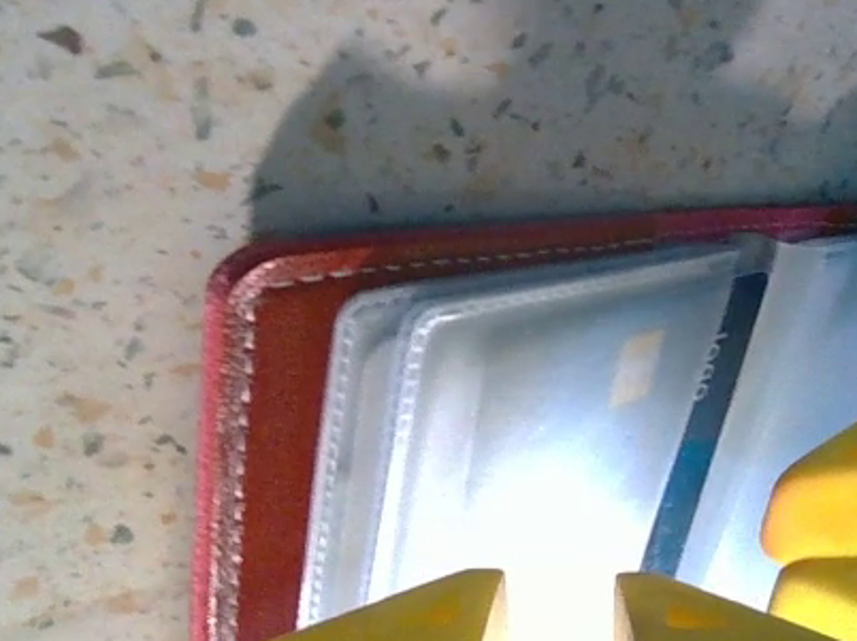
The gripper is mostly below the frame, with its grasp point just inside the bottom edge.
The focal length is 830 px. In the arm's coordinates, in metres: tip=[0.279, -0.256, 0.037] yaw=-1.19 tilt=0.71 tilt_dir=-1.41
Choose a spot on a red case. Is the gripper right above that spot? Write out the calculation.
Red case: at (276, 294)
Where the gripper would land: (465, 516)
Gap right in the image ≈ -0.016 m
Gap up in the image ≈ 0.039 m
Image right, in the arm's axes = (cos(yaw), sin(yaw)) = (cos(-1.19), sin(-1.19)) = (0.372, -0.928)
Image up, in the arm's axes = (-sin(yaw), cos(yaw)) = (0.928, 0.372)
Move = gap right × image right + gap up × image up = -0.016 × (0.372, -0.928) + 0.039 × (0.928, 0.372) = (0.030, 0.029) m
Target = tip + move = (0.279, -0.256) + (0.030, 0.029) = (0.309, -0.227) m
Length of the move = √(0.030² + 0.029²) = 0.042 m
Lined up (within 0.02 m)? 0.042 ≥ 0.02, so no
